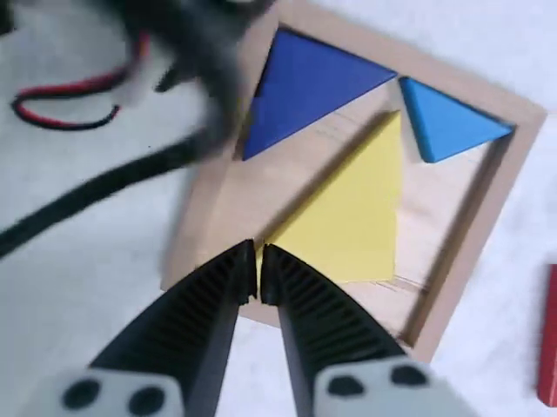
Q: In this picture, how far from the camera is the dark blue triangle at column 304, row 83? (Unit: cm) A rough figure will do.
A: The dark blue triangle at column 304, row 83 sits 16 cm from the camera.
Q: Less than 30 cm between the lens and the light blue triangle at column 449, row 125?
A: yes
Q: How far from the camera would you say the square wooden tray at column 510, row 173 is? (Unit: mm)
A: From the lens, the square wooden tray at column 510, row 173 is about 169 mm away.
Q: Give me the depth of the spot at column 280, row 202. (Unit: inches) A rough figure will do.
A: The depth of the spot at column 280, row 202 is 7 in.
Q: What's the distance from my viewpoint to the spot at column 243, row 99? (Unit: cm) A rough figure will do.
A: From where the picture was taken, the spot at column 243, row 99 is about 16 cm away.
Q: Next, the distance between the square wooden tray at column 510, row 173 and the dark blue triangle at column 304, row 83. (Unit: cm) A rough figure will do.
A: The direct distance between the square wooden tray at column 510, row 173 and the dark blue triangle at column 304, row 83 works out to 10 cm.
